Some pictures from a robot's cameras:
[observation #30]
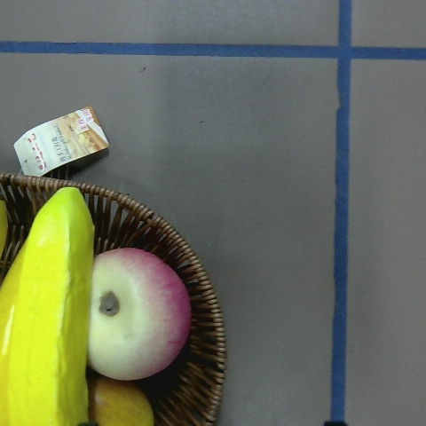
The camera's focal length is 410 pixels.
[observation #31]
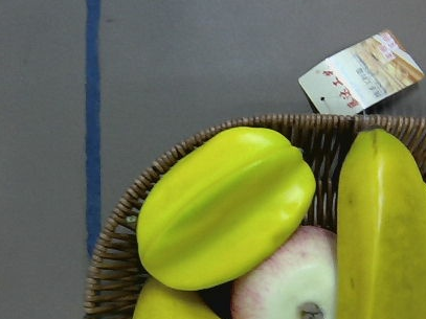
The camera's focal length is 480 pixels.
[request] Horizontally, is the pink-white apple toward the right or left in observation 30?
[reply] left
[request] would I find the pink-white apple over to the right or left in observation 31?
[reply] right
